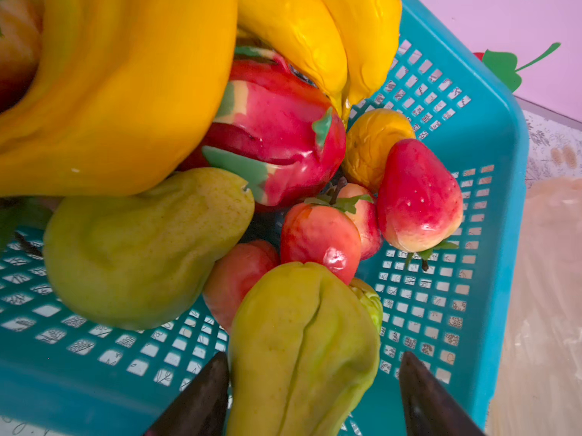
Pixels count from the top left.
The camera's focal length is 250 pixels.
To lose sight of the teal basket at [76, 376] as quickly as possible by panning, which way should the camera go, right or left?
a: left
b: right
b
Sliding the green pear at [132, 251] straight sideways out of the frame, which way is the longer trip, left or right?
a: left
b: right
b
